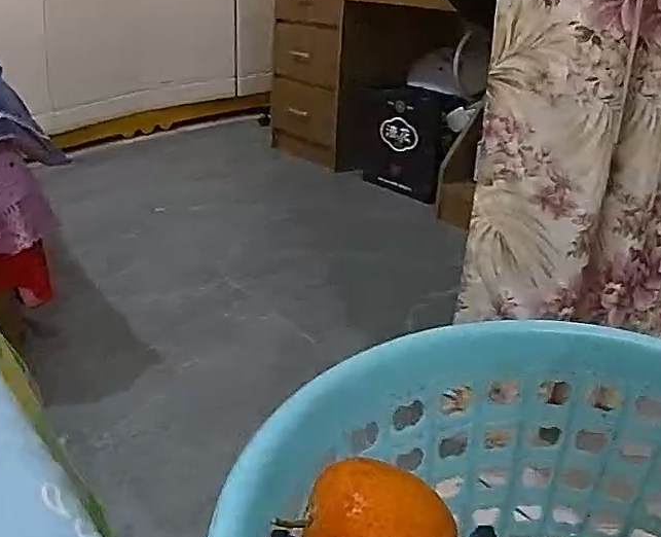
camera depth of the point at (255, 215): 1.71 m
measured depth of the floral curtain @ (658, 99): 0.65 m
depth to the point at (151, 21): 2.33 m
